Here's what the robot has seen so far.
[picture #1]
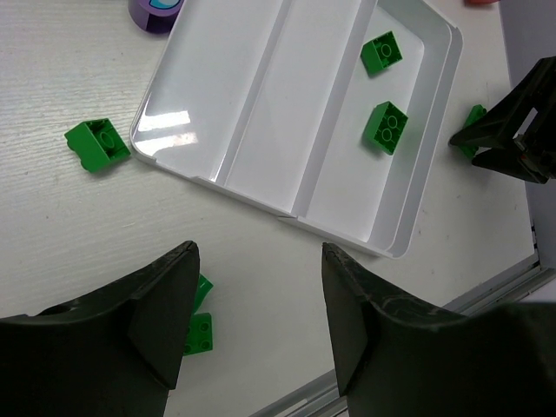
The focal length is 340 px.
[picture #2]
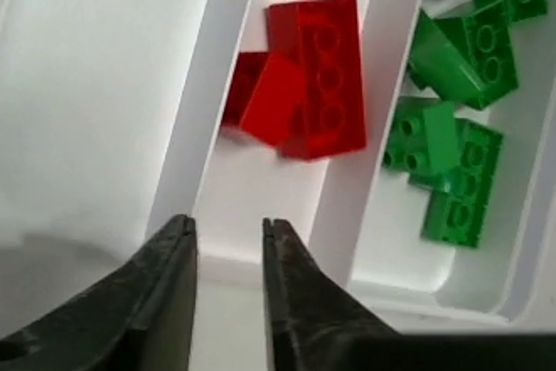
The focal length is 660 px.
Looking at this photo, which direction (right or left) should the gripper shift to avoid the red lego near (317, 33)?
left
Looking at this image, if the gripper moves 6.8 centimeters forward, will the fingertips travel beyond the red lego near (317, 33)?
no
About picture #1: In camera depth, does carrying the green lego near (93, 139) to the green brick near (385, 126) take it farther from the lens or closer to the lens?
farther
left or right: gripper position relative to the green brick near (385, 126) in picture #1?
left
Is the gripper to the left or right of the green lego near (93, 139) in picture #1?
right
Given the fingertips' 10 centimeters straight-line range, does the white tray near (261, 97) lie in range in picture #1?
no
